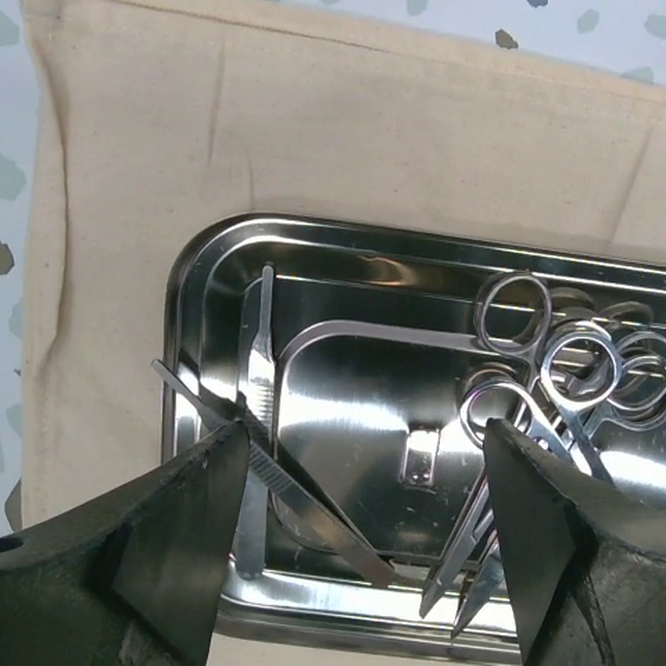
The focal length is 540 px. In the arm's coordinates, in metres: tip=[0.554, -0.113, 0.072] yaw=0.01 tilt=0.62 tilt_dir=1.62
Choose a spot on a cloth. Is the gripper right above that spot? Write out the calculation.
Cloth: at (192, 114)
Spot straight below the gripper: (376, 376)
Gap right in the image: about -0.060 m
Gap up in the image: about 0.089 m
Image right, in the arm's axes = (cos(yaw), sin(yaw)) = (cos(0.01), sin(0.01)) = (1.000, 0.010)
Image up, in the arm's axes = (-sin(yaw), cos(yaw)) = (-0.010, 1.000)
Move = gap right * image right + gap up * image up = -0.060 * (1.000, 0.010) + 0.089 * (-0.010, 1.000) = (-0.061, 0.088) m
Target = tip + move = (0.554, -0.113) + (-0.061, 0.088) = (0.493, -0.025) m
Length of the move = sqrt((-0.061)^2 + 0.088^2) = 0.107 m
Lined up (within 0.02 m)? 0.107 >= 0.02, so no
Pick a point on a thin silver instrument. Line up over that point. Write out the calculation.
Thin silver instrument: at (260, 366)
Spot straight below the gripper: (376, 376)
Gap right in the image: about -0.042 m
Gap up in the image: about 0.003 m
Image right, in the arm's axes = (cos(yaw), sin(yaw)) = (cos(0.01), sin(0.01)) = (1.000, 0.010)
Image up, in the arm's axes = (-sin(yaw), cos(yaw)) = (-0.010, 1.000)
Move = gap right * image right + gap up * image up = -0.042 * (1.000, 0.010) + 0.003 * (-0.010, 1.000) = (-0.042, 0.003) m
Target = tip + move = (0.554, -0.113) + (-0.042, 0.003) = (0.512, -0.110) m
Length of the move = sqrt((-0.042)^2 + 0.003^2) = 0.042 m
Already lined up (within 0.02 m)? 0.042 >= 0.02, so no
